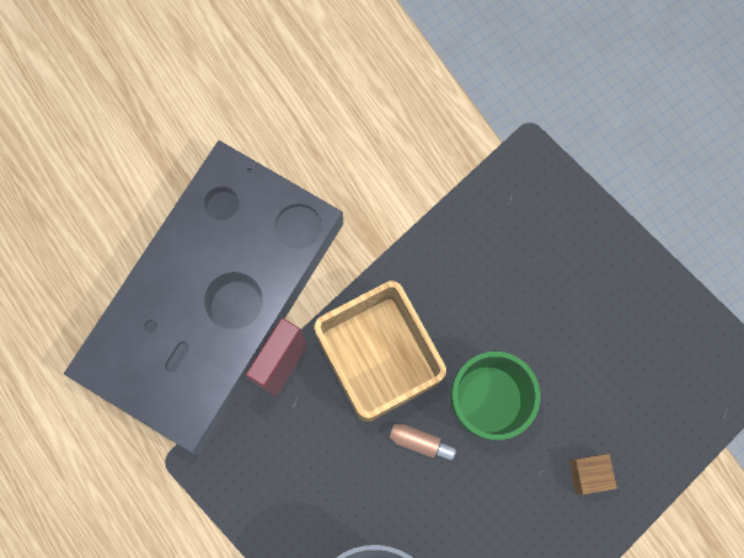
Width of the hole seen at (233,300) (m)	0.04
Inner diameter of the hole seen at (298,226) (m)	0.04
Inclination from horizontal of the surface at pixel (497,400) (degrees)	0
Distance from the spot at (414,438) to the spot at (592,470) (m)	0.13
